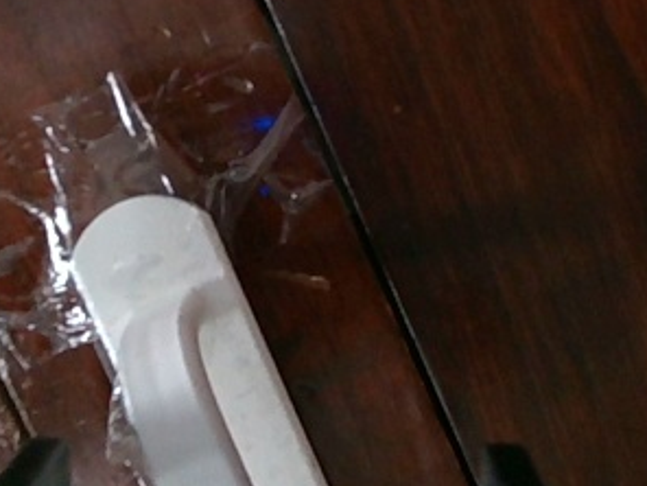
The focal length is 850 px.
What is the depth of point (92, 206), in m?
0.176
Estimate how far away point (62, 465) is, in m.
0.146
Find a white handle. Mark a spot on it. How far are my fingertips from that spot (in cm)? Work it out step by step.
Where the fingertips would meet: at (265, 424), depth ≈ 16.3 cm
White handle: at (226, 456), depth ≈ 15.2 cm
Forward = object depth - fingertip depth = 15.2 - 16.3 = -1.1 cm
Right of the fingertips ≈ -0.6 cm
Down from the fingertips ≈ 0.2 cm
Straight-line distance = √(forward² + right² + down²) = √((-1.1)² + (-0.6)² + 0.2²) = 1.3 cm
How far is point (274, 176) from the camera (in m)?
0.177
